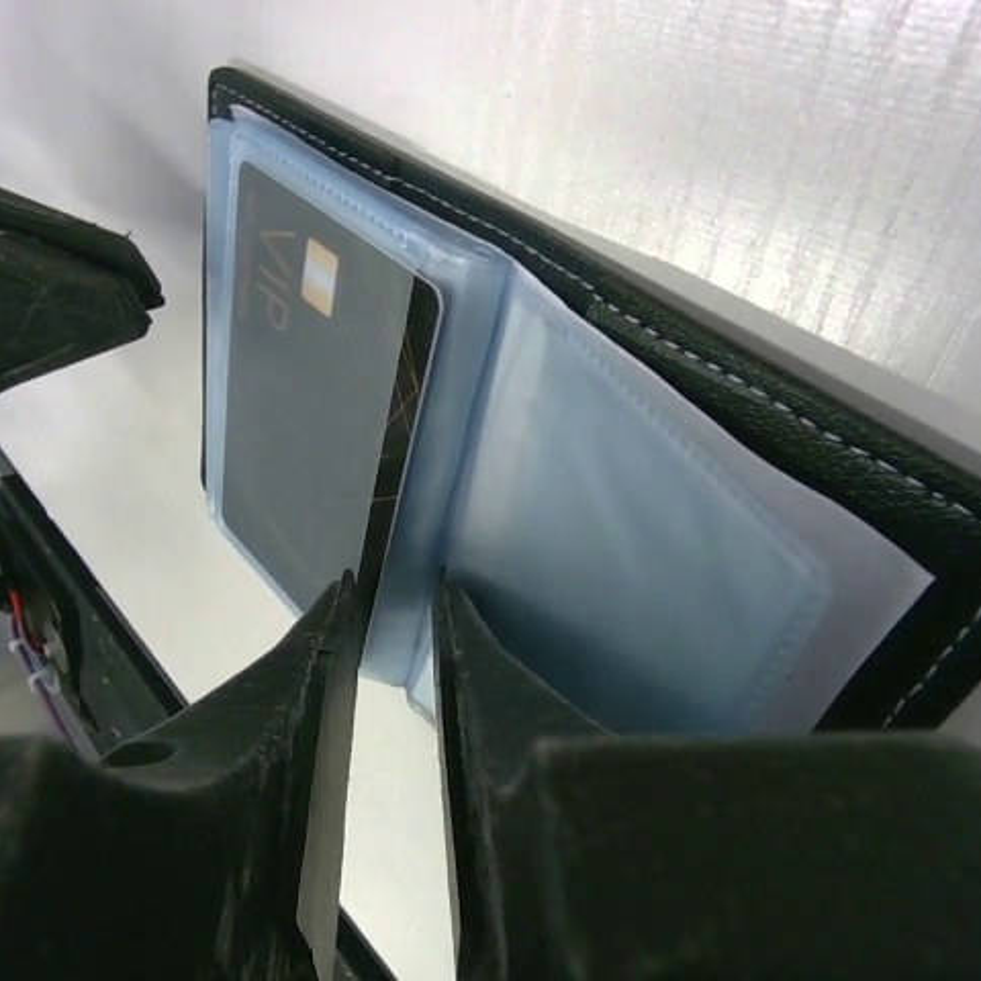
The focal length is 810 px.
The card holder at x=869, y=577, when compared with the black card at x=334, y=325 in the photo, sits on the right.
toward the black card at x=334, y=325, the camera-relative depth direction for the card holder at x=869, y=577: farther
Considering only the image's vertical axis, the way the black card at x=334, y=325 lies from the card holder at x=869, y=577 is up.
